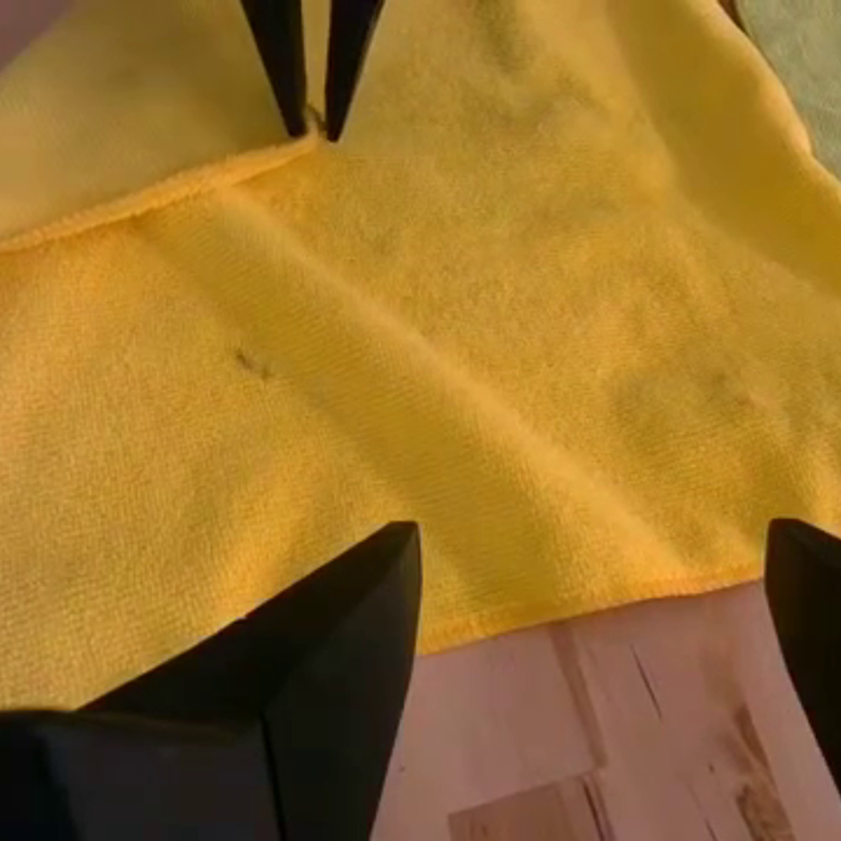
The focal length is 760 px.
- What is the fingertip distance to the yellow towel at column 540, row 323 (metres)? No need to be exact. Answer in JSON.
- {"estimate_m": 0.15}
